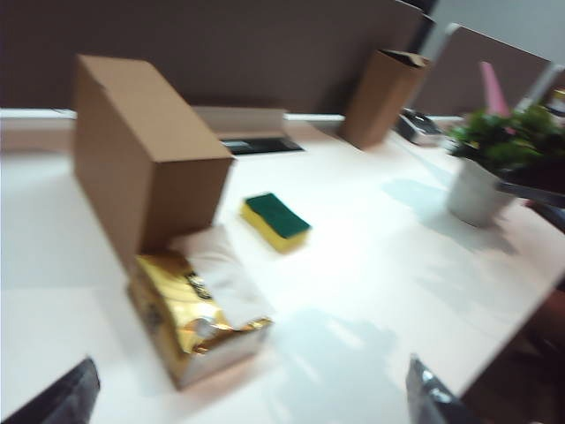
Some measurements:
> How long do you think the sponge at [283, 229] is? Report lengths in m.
0.109 m.
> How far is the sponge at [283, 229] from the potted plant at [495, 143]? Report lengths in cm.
55.2 cm.
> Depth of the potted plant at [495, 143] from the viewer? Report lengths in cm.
87.3 cm.
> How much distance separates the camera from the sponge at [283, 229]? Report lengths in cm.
61.5 cm.
